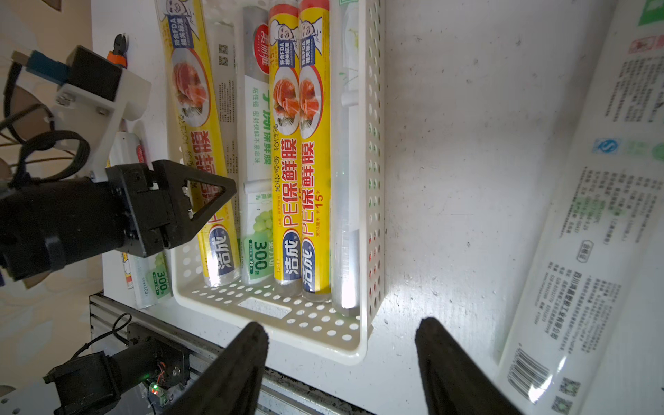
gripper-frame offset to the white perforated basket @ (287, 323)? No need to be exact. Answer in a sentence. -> It's 5 cm left, 11 cm down and 9 cm forward in the gripper's frame.
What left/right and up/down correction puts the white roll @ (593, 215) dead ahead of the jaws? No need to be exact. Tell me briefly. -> 16 cm right and 2 cm up should do it.
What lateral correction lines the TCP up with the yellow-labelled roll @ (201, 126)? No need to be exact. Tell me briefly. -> It's 14 cm left.
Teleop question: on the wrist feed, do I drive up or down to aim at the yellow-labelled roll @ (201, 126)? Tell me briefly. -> That's a move up.
